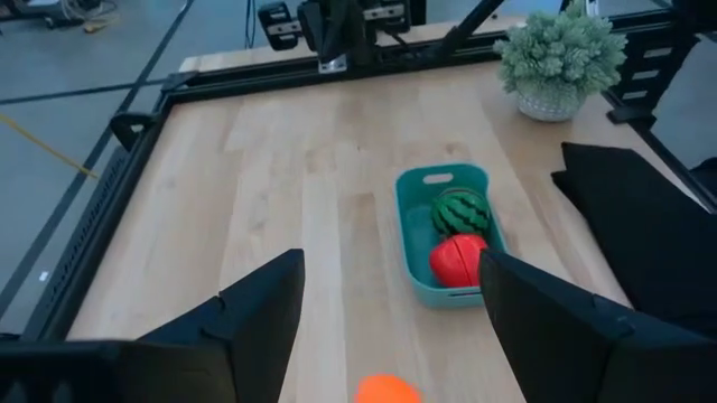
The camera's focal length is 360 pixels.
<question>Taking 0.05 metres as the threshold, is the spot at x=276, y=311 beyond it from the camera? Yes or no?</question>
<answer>yes</answer>
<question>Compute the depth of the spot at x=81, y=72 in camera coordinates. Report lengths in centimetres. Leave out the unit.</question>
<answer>270.0</answer>
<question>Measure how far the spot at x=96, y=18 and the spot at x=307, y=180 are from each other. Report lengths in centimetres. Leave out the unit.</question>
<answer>408.2</answer>
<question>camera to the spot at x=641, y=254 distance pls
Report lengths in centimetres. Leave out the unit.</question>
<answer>36.3</answer>
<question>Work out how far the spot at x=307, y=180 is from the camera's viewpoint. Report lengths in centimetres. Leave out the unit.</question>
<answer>50.1</answer>
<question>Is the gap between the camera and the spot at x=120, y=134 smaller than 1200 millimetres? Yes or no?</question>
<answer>yes</answer>
